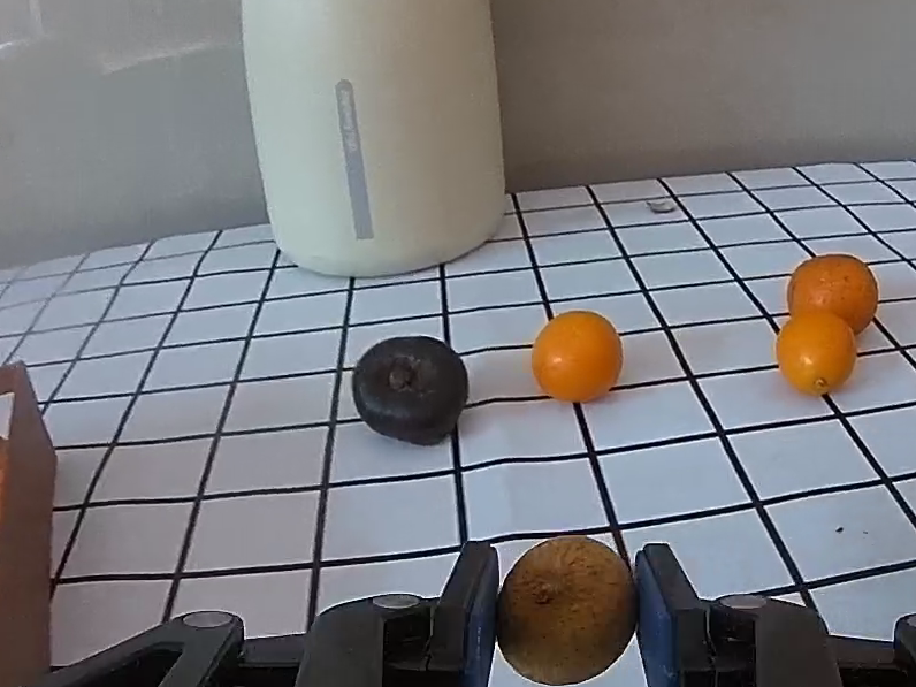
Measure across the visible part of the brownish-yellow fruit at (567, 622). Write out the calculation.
True size ≈ 2.4 cm
Opposite edges: (567, 536), (567, 685)
Apparent size = 685 - 536 = 149 px
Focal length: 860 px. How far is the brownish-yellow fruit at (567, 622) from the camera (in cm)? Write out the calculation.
Depth = focal length * true size / apparent size = 860 * 2.4 / 149 = 13.9 cm
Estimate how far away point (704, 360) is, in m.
0.352
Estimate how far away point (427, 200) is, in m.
0.421
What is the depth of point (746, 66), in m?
0.542
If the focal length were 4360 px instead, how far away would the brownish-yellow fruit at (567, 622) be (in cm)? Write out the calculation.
Depth = focal length * true size / apparent size = 4360 * 2.4 / 149 = 70.2 cm
